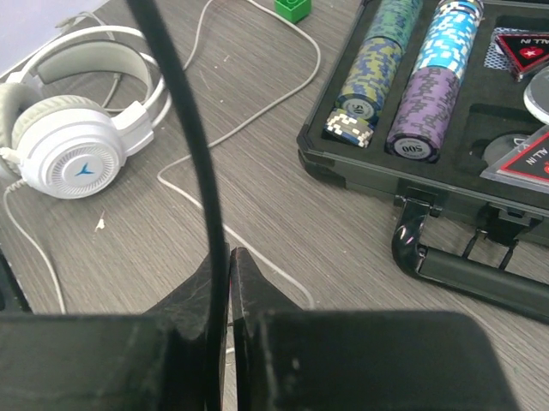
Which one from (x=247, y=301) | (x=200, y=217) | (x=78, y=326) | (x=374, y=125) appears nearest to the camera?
(x=78, y=326)

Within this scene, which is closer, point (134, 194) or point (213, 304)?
point (213, 304)

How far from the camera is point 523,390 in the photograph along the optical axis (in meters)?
0.27

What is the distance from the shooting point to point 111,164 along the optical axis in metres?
0.35

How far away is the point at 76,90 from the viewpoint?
456 mm

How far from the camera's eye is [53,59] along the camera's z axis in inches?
16.10

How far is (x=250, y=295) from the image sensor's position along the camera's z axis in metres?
0.09

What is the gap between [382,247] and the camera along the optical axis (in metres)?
0.32

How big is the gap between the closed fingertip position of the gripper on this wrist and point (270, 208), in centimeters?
20.3

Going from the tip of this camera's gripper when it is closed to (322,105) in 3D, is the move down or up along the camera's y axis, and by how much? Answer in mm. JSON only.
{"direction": "up", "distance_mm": 108}

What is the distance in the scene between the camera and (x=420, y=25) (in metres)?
0.36

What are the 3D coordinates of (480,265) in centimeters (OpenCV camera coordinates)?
(14.9, 4.4, 28.5)

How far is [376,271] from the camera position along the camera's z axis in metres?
0.31

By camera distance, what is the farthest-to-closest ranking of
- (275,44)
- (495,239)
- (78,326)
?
(275,44) > (495,239) > (78,326)

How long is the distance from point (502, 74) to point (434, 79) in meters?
0.06

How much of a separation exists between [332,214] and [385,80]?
12.1cm

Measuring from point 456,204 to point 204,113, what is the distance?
26.6 centimetres

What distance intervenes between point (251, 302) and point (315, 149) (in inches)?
9.39

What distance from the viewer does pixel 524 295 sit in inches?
10.78

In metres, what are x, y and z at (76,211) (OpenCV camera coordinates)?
(-0.209, 0.007, 0.372)

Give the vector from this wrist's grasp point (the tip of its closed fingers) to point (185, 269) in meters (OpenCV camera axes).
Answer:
(-0.062, 0.038, 0.184)

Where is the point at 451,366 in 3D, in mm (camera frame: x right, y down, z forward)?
(15, 14, 33)

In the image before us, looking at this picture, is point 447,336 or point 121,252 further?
point 121,252

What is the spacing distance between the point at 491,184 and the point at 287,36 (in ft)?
0.94

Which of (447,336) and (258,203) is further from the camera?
(258,203)

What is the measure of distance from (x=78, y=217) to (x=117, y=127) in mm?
108

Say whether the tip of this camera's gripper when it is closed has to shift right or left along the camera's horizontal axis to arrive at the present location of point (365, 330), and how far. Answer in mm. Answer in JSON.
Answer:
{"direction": "right", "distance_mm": 27}
